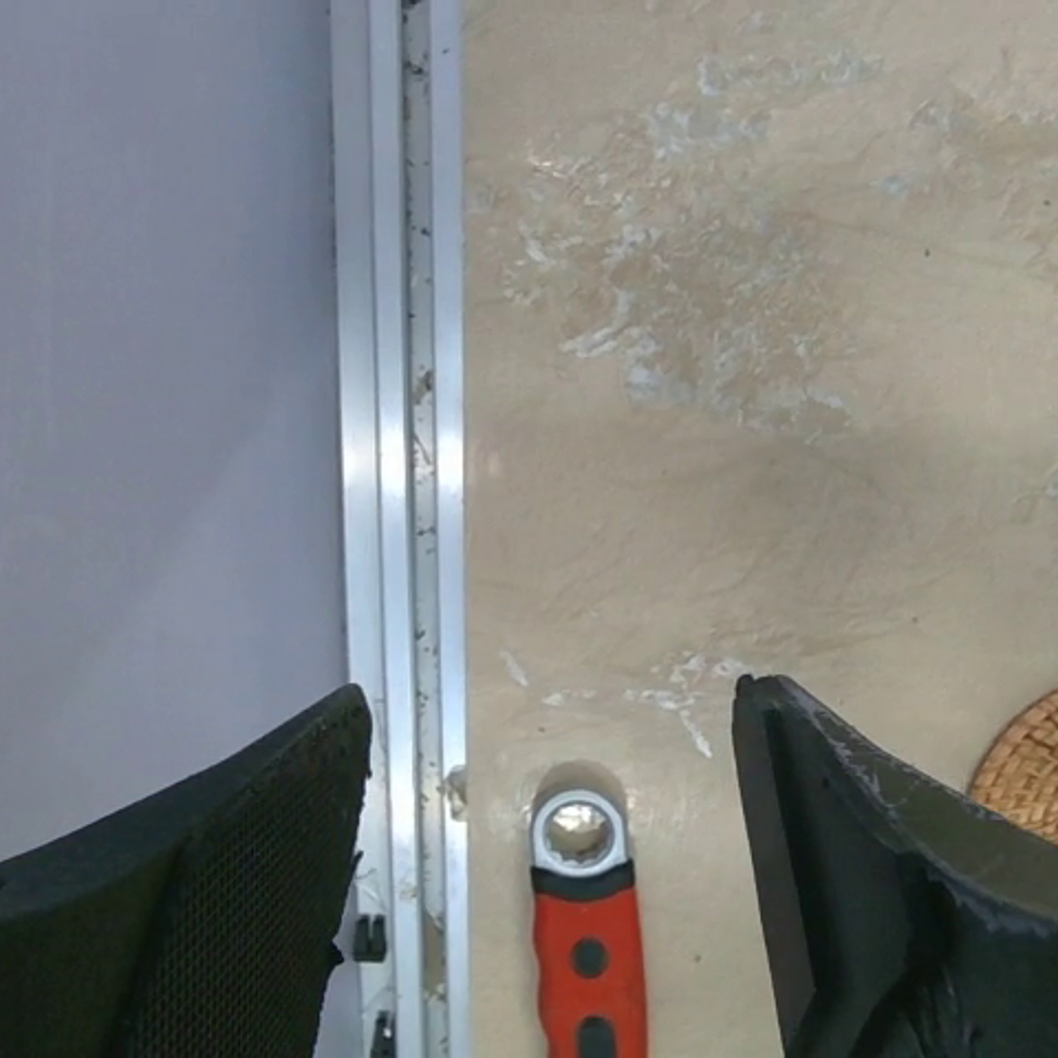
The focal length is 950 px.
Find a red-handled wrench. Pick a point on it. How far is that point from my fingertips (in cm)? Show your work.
Where the fingertips would meet: at (565, 698), depth ≈ 14.8 cm
Red-handled wrench: at (591, 981), depth ≈ 30.6 cm
Forward = object depth - fingertip depth = 30.6 - 14.8 = 15.8 cm
Right of the fingertips ≈ 0.0 cm
Down from the fingertips ≈ 11.9 cm
Total distance = sqrt(forward^2 + right^2 + down^2) = sqrt(15.8^2 + 0.0^2 + 11.9^2) = 19.8 cm
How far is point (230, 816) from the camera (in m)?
0.094
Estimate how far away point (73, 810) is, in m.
0.183
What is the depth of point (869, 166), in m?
0.285
